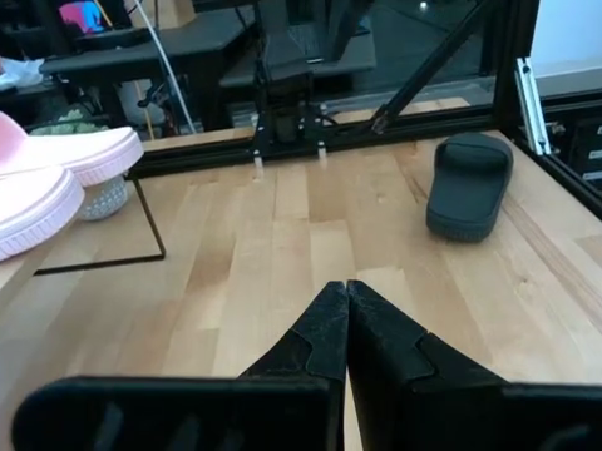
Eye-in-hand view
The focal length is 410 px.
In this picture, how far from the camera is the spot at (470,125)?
26.1 inches

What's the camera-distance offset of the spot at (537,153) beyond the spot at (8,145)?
8.1 inches

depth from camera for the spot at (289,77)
23.9 inches

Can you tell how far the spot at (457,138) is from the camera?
21.5 inches

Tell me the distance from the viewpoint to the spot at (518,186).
20.3 inches

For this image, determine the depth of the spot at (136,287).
18.1 inches

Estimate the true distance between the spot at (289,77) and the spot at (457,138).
10.2 inches

